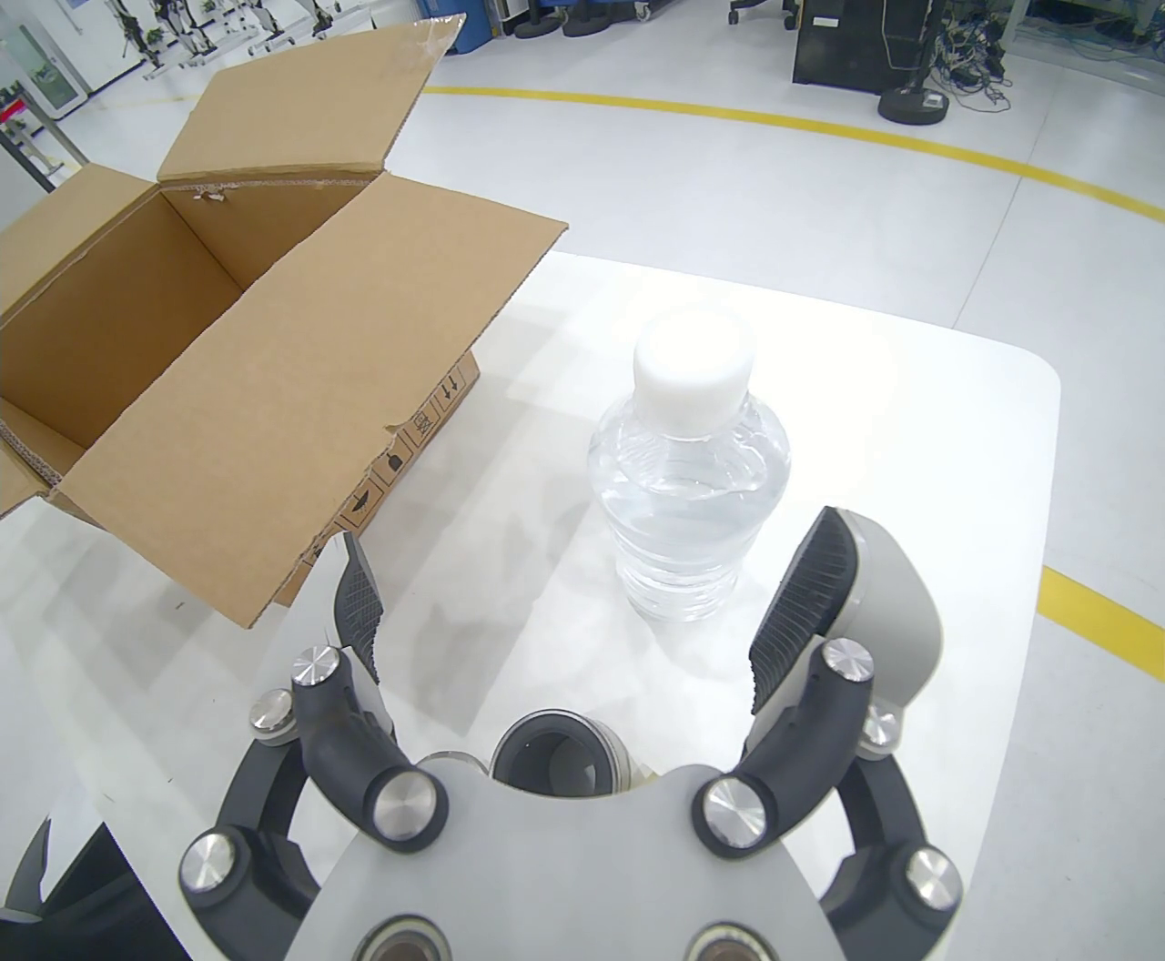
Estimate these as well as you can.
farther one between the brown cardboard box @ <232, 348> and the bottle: The brown cardboard box
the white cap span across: 2.8cm
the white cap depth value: 10.5cm
